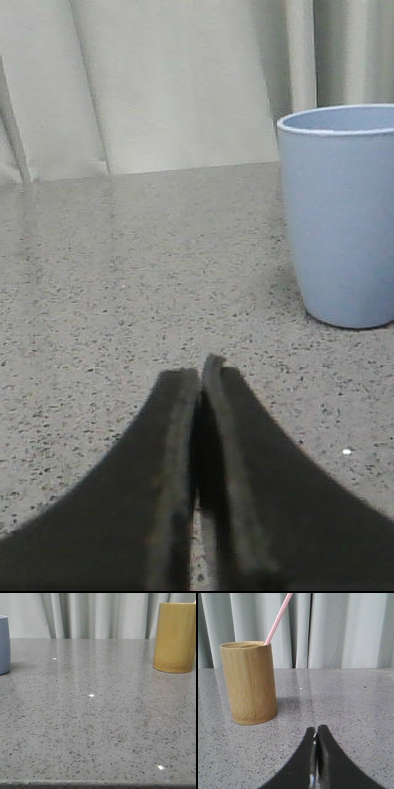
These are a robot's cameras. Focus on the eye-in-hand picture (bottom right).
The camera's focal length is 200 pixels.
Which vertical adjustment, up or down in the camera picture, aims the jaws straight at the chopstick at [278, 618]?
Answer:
Up.
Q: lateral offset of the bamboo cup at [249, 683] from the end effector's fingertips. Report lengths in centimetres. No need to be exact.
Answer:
Left 11 cm.
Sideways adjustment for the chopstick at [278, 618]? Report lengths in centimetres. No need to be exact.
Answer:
Left 7 cm.
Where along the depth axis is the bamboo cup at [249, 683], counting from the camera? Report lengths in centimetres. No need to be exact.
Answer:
31 cm.
